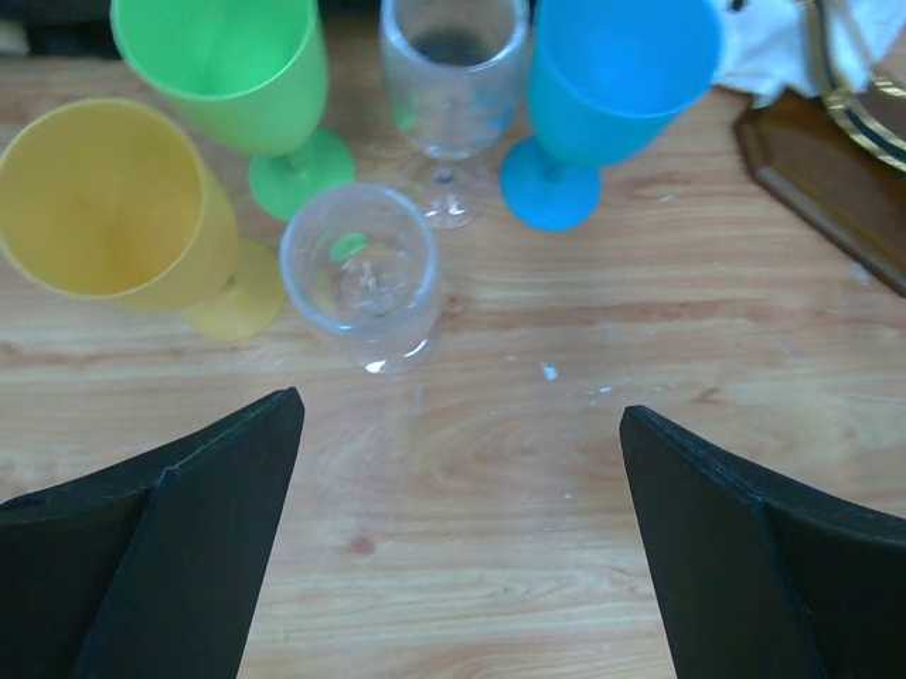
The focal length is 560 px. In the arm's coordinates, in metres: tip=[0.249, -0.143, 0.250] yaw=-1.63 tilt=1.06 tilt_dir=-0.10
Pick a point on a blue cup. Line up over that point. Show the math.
Blue cup: pixel (620, 67)
Going straight down, the gripper lands at: (435, 435)
Offset right in the picture ≈ 0.093 m
Offset up in the picture ≈ 0.202 m
Picture right, in the arm's axes = (cos(yaw), sin(yaw)) = (cos(-1.63), sin(-1.63)) = (-0.059, -0.998)
Picture up, in the arm's axes = (-sin(yaw), cos(yaw)) = (0.998, -0.059)
Move = offset right × picture right + offset up × picture up = 0.093 × (-0.059, -0.998) + 0.202 × (0.998, -0.059) = (0.196, -0.105) m
New position = tip + move = (0.249, -0.143) + (0.196, -0.105) = (0.445, -0.248) m
Length of the move = √(0.196² + (-0.105)²) = 0.222 m
Lined up to begin with (within 0.02 m)? 0.222 ≥ 0.02, so no
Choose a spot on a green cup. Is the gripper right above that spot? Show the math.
Green cup: pixel (237, 64)
Going straight down, the gripper lands at: (435, 435)
Offset right in the picture ≈ -0.120 m
Offset up in the picture ≈ 0.198 m
Picture right, in the arm's axes = (cos(yaw), sin(yaw)) = (cos(-1.63), sin(-1.63)) = (-0.059, -0.998)
Picture up, in the arm's axes = (-sin(yaw), cos(yaw)) = (0.998, -0.059)
Move = offset right × picture right + offset up × picture up = -0.120 × (-0.059, -0.998) + 0.198 × (0.998, -0.059) = (0.205, 0.108) m
New position = tip + move = (0.249, -0.143) + (0.205, 0.108) = (0.454, -0.035) m
Length of the move = √(0.205² + 0.108²) = 0.232 m
Lined up (within 0.02 m)? 0.232 ≥ 0.02, so no
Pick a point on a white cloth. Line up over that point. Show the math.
White cloth: pixel (766, 36)
Going straight down, the gripper lands at: (435, 435)
Offset right in the picture ≈ 0.237 m
Offset up in the picture ≈ 0.300 m
Picture right, in the arm's axes = (cos(yaw), sin(yaw)) = (cos(-1.63), sin(-1.63)) = (-0.059, -0.998)
Picture up, in the arm's axes = (-sin(yaw), cos(yaw)) = (0.998, -0.059)
Move = offset right × picture right + offset up × picture up = 0.237 × (-0.059, -0.998) + 0.300 × (0.998, -0.059) = (0.285, -0.254) m
New position = tip + move = (0.249, -0.143) + (0.285, -0.254) = (0.534, -0.397) m
Length of the move = √(0.285² + (-0.254)²) = 0.382 m
Lined up to begin with (within 0.02 m)? 0.382 ≥ 0.02, so no
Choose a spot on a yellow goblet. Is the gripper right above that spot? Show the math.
Yellow goblet: pixel (118, 218)
Going straight down, the gripper lands at: (435, 435)
Offset right in the picture ≈ -0.171 m
Offset up in the picture ≈ 0.104 m
Picture right, in the arm's axes = (cos(yaw), sin(yaw)) = (cos(-1.63), sin(-1.63)) = (-0.059, -0.998)
Picture up, in the arm's axes = (-sin(yaw), cos(yaw)) = (0.998, -0.059)
Move = offset right × picture right + offset up × picture up = -0.171 × (-0.059, -0.998) + 0.104 × (0.998, -0.059) = (0.114, 0.165) m
New position = tip + move = (0.249, -0.143) + (0.114, 0.165) = (0.363, 0.022) m
Length of the move = √(0.114² + 0.165²) = 0.201 m
Lined up (within 0.02 m)? 0.201 ≥ 0.02, so no
